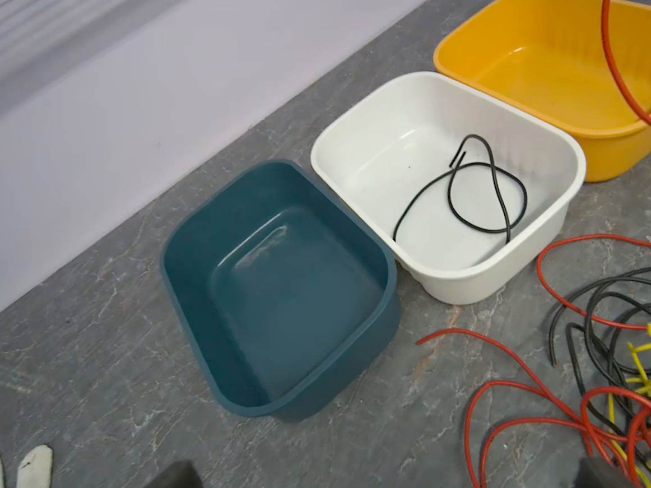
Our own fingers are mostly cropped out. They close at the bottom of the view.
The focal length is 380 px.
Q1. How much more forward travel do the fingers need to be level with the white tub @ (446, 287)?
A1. 18.9 centimeters.

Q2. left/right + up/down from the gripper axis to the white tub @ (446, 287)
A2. Right: 5.3 centimeters, then down: 5.3 centimeters.

